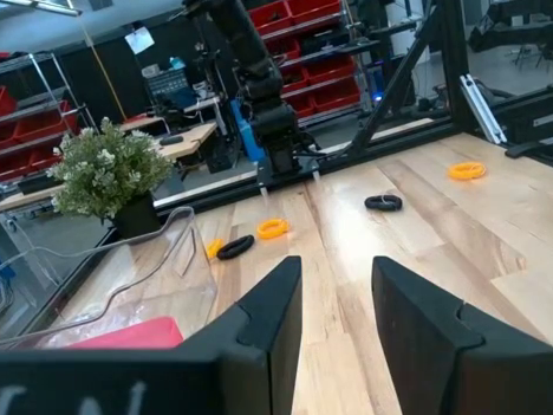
The spot at pixel (17, 114) lies at roughly 3.65 metres from the camera.
The spot at pixel (364, 253) is at a depth of 0.46 metres.
Of the spot at pixel (166, 334) and the spot at pixel (313, 120), nearest the camera position is the spot at pixel (166, 334).
Between the spot at pixel (451, 330) and the spot at pixel (163, 239), the one lying at greater depth is the spot at pixel (163, 239).
From the viewpoint of this photo, the spot at pixel (254, 303) is 0.08 metres away.
Between the spot at pixel (364, 253) and the spot at pixel (17, 114), the distance is 4.14 metres.
